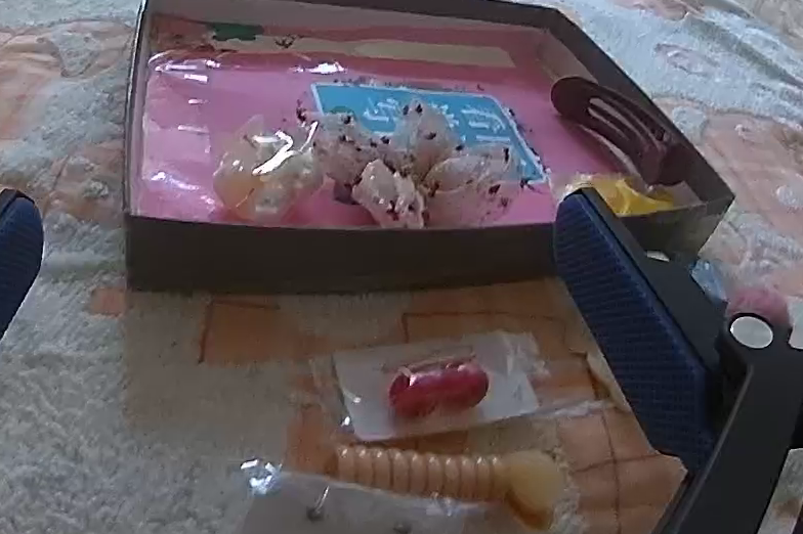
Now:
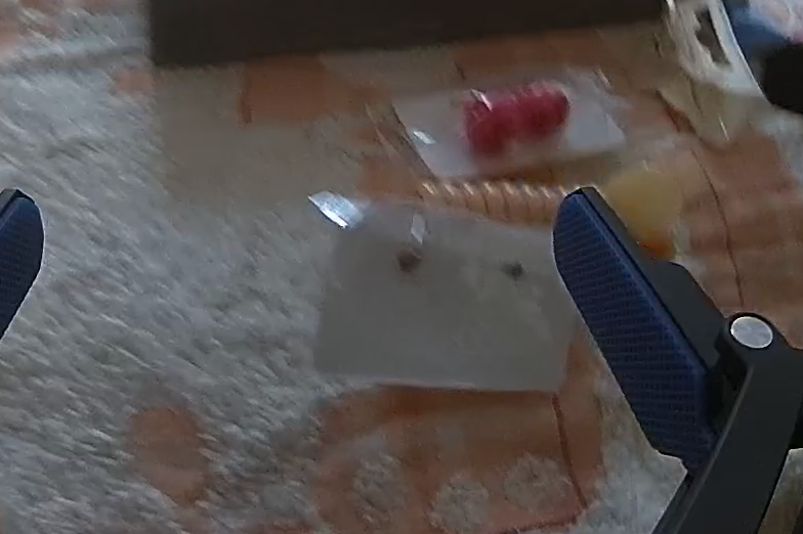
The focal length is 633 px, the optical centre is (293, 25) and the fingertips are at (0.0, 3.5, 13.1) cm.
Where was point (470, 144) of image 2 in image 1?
[392, 410]
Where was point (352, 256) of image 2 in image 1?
[267, 510]
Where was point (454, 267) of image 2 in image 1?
[352, 524]
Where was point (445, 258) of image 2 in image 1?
[346, 517]
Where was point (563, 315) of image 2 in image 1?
out of view
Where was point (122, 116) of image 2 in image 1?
[94, 336]
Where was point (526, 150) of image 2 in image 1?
[442, 420]
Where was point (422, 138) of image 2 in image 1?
[351, 397]
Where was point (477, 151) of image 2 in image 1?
[398, 416]
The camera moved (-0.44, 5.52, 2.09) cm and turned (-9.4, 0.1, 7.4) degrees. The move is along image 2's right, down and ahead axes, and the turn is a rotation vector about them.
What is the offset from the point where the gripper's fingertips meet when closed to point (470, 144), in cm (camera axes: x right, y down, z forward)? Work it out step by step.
In image 1: (392, 410)
Lens distortion: too large to triangulate
Depth by eye: about 17.3 cm
Right of the camera: about 5.1 cm
Down from the camera: about 3.4 cm
Offset = (right, down, depth) - fingertips = (5.1, 3.4, 17.3) - (0.0, 3.5, 13.1) = (5.1, -0.1, 4.2) cm
Between the fingers? no
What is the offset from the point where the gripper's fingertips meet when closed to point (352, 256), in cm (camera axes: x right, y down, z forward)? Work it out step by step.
In image 1: (267, 510)
Lens distortion: too large to triangulate
Depth by eye: about 13.0 cm
Right of the camera: about 1.3 cm
Down from the camera: about 5.0 cm
Offset = (right, down, depth) - fingertips = (1.3, 5.0, 13.0) - (0.0, 3.5, 13.1) = (1.3, 1.5, -0.1) cm
Between the fingers? maybe
